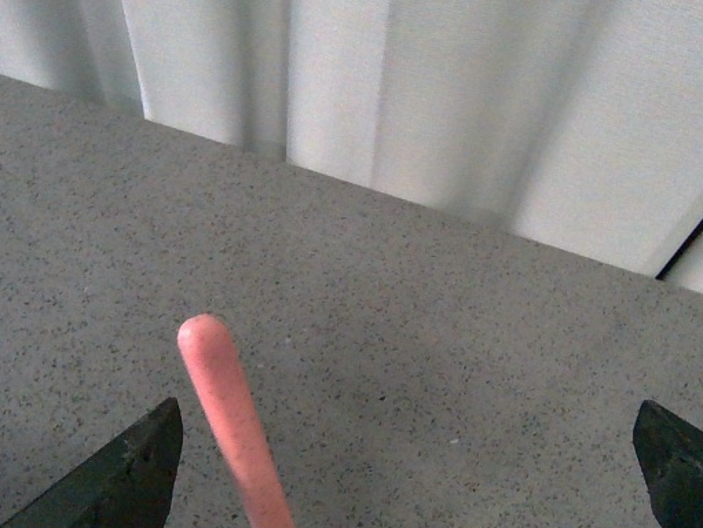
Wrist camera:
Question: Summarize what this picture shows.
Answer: A pink, round-ended rod extends up from the bottom edge over a speckled grey surface, with dark gripper fingertips at the lower corners and pale, curtain-like folds behind.

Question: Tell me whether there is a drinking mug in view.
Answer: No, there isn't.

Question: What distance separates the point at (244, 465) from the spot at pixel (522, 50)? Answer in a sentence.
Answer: From the point at (244, 465) to the spot at pixel (522, 50) it is 0.347 metres.

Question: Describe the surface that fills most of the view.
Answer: It is a grey, speckled surface that looks like stone or concrete.

